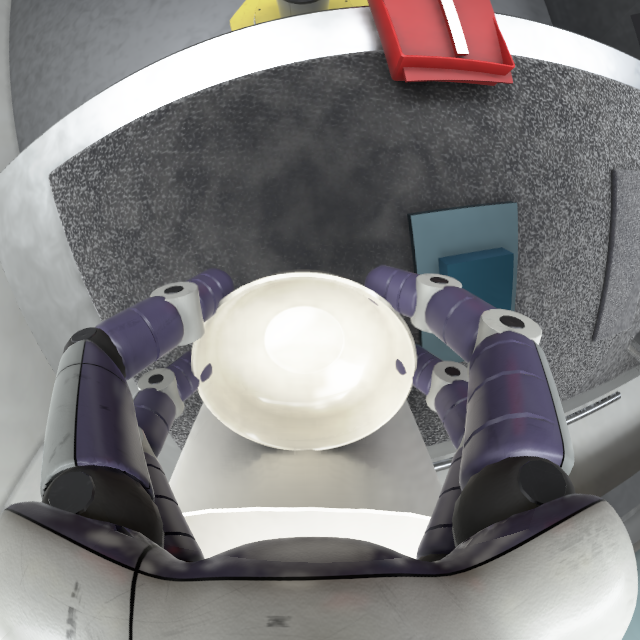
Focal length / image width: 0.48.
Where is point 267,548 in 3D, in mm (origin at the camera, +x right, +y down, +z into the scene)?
(-8, 36, 39)

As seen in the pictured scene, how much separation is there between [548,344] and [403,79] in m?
0.503

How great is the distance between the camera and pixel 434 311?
144mm

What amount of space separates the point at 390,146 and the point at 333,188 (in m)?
0.088

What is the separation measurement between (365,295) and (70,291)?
0.524 meters

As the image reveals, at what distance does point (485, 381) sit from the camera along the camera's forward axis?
0.085 metres

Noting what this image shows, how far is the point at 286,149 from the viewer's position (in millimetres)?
325

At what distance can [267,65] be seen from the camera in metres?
0.289

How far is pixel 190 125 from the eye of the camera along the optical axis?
30.3cm

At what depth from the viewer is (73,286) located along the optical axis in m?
0.415

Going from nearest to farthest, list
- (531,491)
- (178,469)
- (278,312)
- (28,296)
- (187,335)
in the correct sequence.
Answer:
1. (531,491)
2. (187,335)
3. (278,312)
4. (178,469)
5. (28,296)

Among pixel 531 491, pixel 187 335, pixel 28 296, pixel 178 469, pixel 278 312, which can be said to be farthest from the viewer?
pixel 28 296

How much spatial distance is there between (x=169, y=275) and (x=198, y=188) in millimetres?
129

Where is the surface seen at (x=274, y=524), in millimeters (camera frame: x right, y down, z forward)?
(-78, 350, 445)

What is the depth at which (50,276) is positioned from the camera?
40.3cm

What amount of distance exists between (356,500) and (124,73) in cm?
164.6

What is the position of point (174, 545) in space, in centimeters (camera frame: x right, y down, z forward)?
(-5.3, 8.2, 8.2)

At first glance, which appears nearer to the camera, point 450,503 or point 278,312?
point 450,503

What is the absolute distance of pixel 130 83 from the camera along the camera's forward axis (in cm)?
27.9

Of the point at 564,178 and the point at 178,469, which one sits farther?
the point at 564,178

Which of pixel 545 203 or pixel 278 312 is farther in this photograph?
pixel 545 203

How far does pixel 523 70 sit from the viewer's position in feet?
0.850

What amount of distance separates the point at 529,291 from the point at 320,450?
16.25 inches
